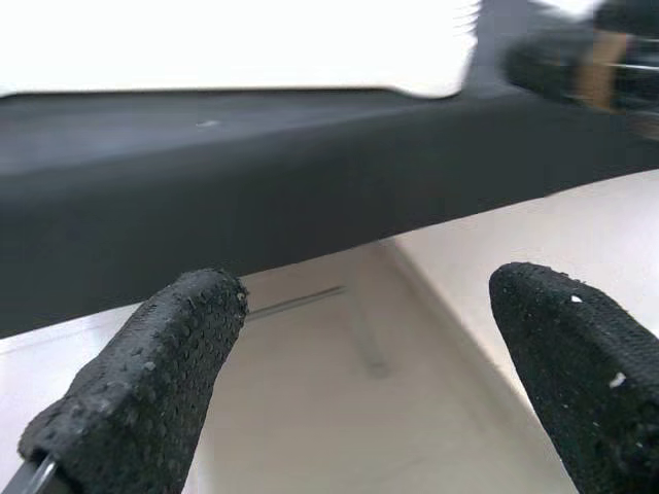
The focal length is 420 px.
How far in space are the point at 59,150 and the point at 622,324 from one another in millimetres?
278

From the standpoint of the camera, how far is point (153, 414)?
0.204ft

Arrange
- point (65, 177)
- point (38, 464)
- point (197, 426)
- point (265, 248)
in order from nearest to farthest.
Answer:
1. point (38, 464)
2. point (197, 426)
3. point (65, 177)
4. point (265, 248)

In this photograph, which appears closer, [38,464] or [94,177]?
[38,464]

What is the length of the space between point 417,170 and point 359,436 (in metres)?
0.683

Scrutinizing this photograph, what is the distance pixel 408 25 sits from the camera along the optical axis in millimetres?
283

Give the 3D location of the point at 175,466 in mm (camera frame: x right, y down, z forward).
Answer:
(-26, 37, 69)

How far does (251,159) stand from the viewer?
27.0cm

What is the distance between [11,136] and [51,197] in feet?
0.171

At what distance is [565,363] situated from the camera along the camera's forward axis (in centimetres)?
7.3

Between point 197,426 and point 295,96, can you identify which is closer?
point 197,426

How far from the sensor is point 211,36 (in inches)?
10.96

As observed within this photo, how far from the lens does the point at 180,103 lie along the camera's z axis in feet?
0.953

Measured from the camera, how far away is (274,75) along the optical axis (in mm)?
296

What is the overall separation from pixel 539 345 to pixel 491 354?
811mm

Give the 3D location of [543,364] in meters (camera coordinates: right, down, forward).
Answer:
(0.040, 0.023, 0.080)

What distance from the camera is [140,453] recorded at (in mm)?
60

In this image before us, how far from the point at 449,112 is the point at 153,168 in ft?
0.689

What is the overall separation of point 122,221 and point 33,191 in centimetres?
4.7

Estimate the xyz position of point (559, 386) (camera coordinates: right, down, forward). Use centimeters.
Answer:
(4.1, 2.5, 7.4)

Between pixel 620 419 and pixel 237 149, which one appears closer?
pixel 620 419

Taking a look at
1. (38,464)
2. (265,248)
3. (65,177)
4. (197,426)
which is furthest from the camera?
(265,248)

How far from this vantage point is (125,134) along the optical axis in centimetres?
25.7
